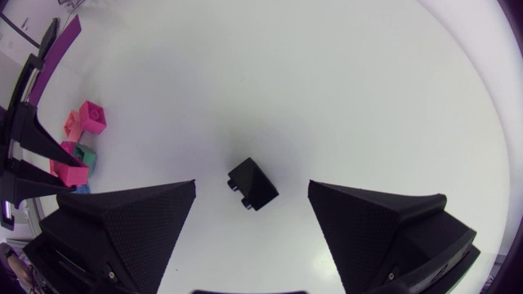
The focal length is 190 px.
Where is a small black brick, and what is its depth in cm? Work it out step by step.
Position in the image: (252, 185)
Endpoints: (236, 167), (265, 204)
Apparent span = sqrt((265 - 236)^2 + (204 - 167)^2) = 47 px
Physical span ≈ 3.1 cm
Distance from the camera = focal length * physical span / apparent span = 190 * 3.1 / 47 = 12.5 cm
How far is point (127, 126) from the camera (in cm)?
16.8
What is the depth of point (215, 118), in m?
0.161
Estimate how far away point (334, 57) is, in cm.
16.5
